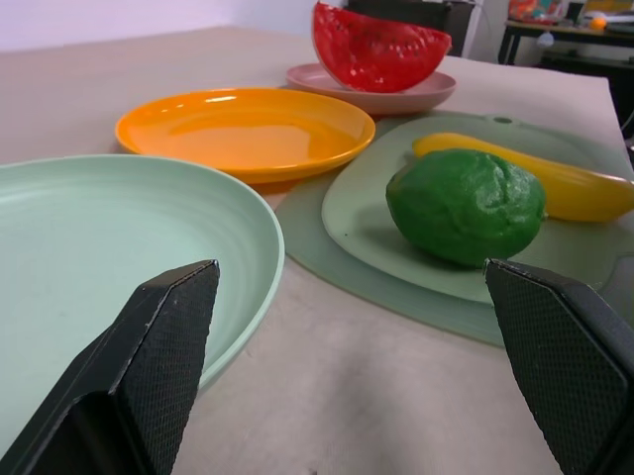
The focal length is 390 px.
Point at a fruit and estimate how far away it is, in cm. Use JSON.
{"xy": [372, 54], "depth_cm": 38.0}
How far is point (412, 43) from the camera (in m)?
0.37
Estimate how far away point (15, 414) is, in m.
0.12
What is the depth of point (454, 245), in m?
0.17
